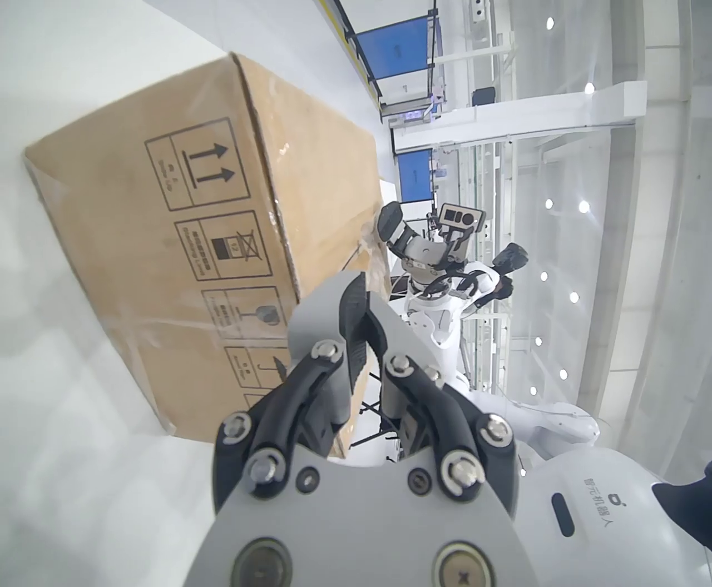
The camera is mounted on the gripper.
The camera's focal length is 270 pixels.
(1) How much further from the camera does point [558, 80] appear to be than point [308, 177]? (in inches)
Solution: 163.8 in
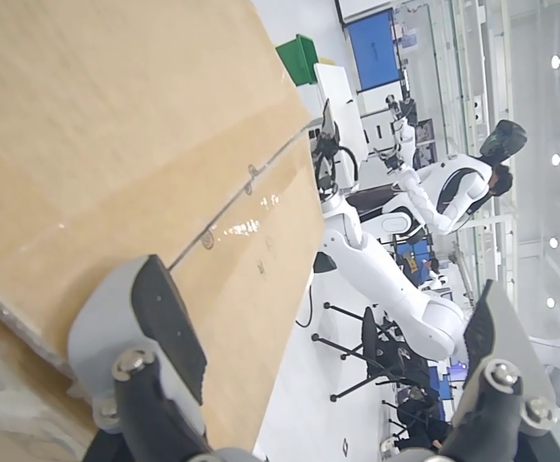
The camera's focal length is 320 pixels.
(2) How much further from the camera does point [374, 334] appear to be than point [62, 187]? (in inches)
Solution: 92.4 in
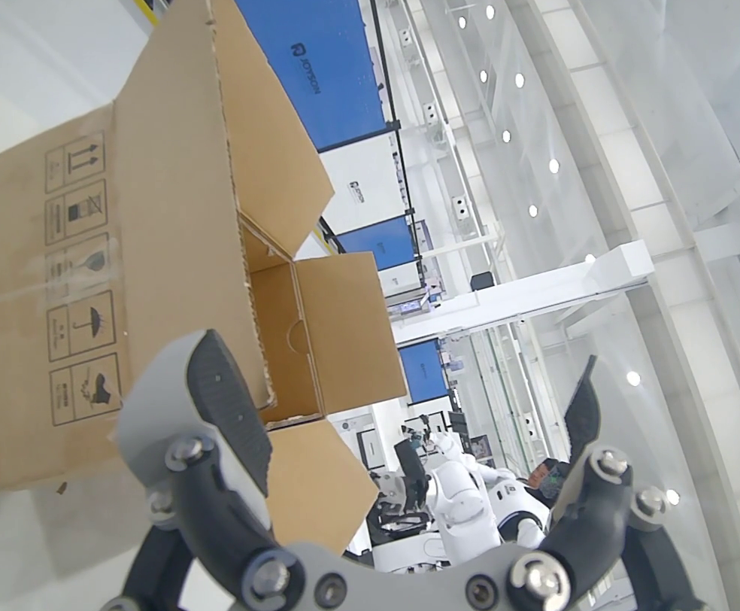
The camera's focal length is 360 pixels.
(3) How much further from the camera does point [684, 232] appear to be than point [287, 79]? (in inches)
Solution: 61.1 in
